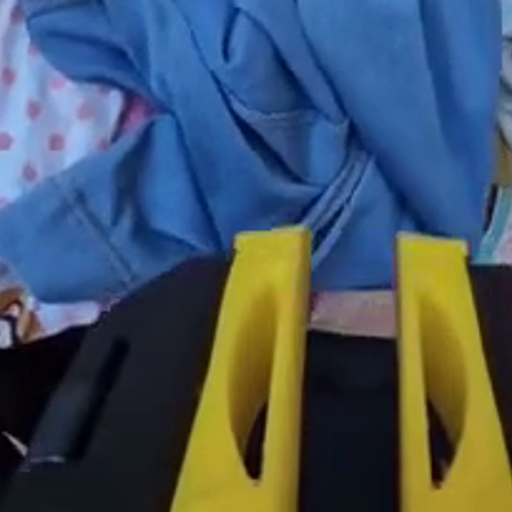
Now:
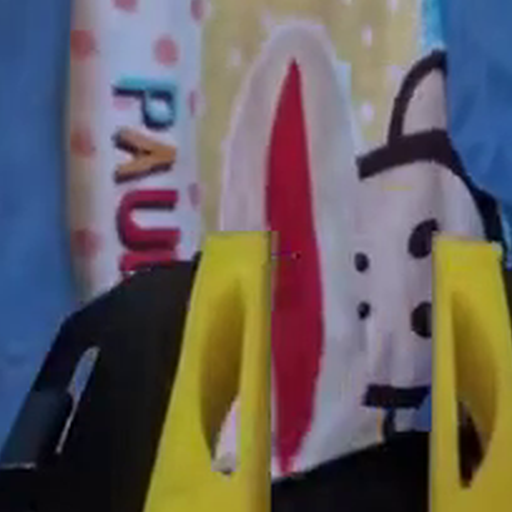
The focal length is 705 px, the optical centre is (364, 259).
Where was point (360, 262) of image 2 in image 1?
out of view
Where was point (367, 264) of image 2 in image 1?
out of view
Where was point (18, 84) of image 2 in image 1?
out of view
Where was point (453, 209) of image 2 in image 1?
out of view
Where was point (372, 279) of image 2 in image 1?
out of view
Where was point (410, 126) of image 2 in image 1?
out of view
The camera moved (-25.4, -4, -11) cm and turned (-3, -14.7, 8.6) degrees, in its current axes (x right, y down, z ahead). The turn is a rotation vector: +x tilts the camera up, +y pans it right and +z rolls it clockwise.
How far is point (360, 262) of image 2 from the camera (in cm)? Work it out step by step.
Match in image 1: out of view, so can't triangulate
Estimated depth ≈ 35.7 cm
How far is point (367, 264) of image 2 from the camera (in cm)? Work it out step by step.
Match in image 1: out of view, so can't triangulate
Estimated depth ≈ 36.0 cm
